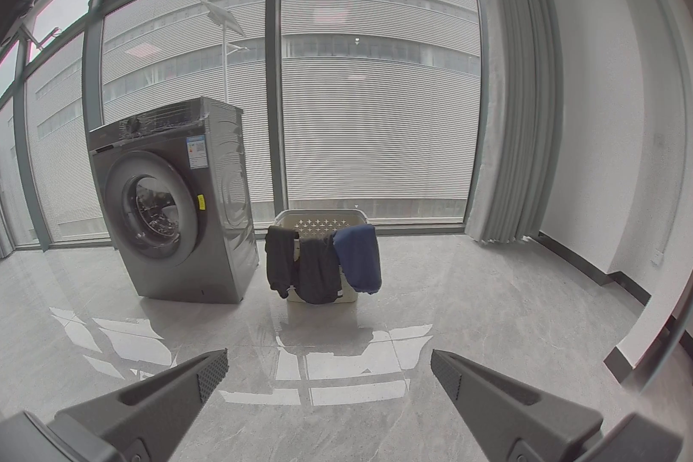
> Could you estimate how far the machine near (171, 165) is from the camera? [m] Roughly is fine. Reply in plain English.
Looks like 0.62m.
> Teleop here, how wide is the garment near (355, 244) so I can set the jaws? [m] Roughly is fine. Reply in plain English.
Approximately 0.15m.
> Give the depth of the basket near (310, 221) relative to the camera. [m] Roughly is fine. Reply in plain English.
It's 1.03m away.
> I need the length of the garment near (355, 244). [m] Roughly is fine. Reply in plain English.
Somewhere around 0.24m.
